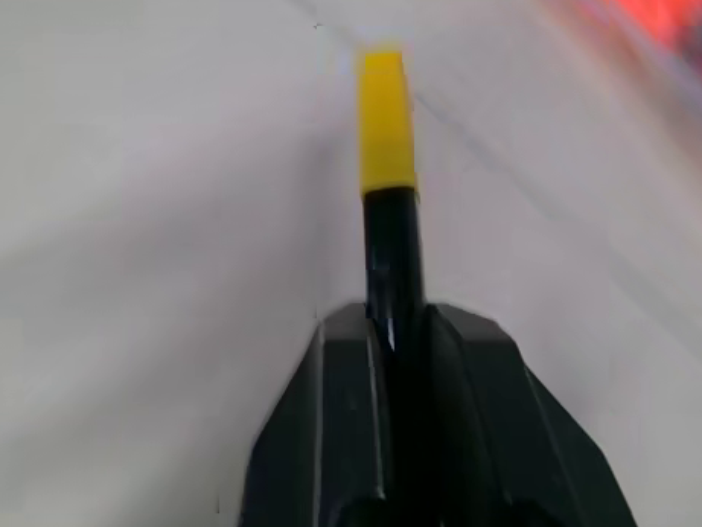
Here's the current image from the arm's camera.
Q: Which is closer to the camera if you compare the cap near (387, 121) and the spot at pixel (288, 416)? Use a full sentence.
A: Out of the cap near (387, 121) and the spot at pixel (288, 416), closest to the camera is the spot at pixel (288, 416).
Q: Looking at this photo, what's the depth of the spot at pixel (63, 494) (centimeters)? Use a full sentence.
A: The camera sees the spot at pixel (63, 494) at a depth of 12.6 centimeters.
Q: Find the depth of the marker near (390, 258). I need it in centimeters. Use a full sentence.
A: From the lens, the marker near (390, 258) is about 9.6 centimeters away.
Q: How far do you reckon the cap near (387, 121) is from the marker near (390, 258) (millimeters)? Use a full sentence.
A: The vector from the cap near (387, 121) to the marker near (390, 258) has a length of 28 millimeters.
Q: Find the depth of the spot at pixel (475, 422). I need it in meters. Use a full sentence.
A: The spot at pixel (475, 422) is at a depth of 0.065 meters.
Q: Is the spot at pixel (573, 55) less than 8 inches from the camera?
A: no
